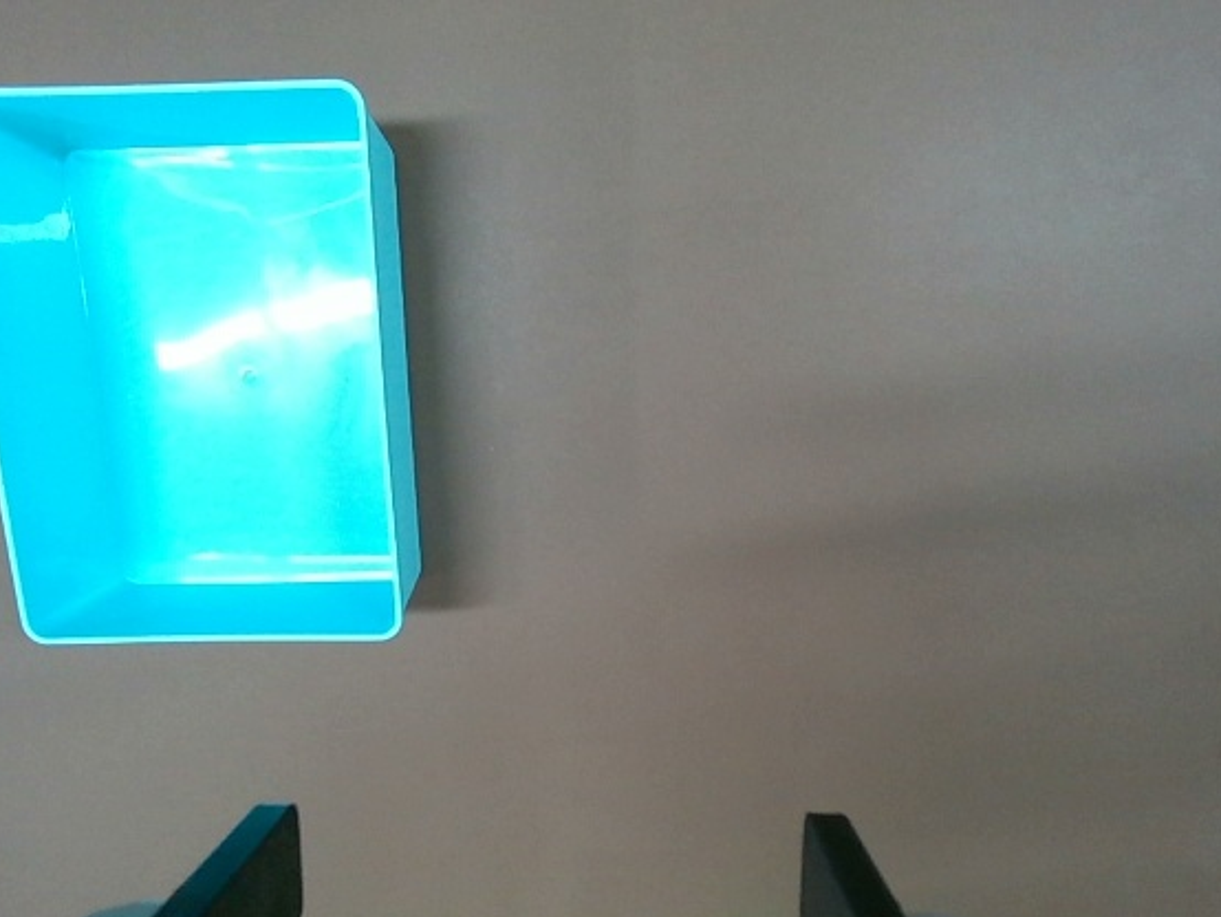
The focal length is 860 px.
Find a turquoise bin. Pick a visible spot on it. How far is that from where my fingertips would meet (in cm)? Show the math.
Where the fingertips would meet: pixel (552, 861), depth ≈ 16.4 cm
Turquoise bin: pixel (175, 252), depth ≈ 57.8 cm
Forward = object depth − fingertip depth = 57.8 − 16.4 = 41.4 cm
Right of the fingertips ≈ -28.4 cm
Down from the fingertips ≈ -25.7 cm
Distance = √(forward² + right² + down²) = √(41.4² + (-28.4)² + (-25.7)²) = 56.4 cm
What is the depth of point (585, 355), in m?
0.589
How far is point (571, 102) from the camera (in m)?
0.553
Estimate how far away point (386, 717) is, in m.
0.650
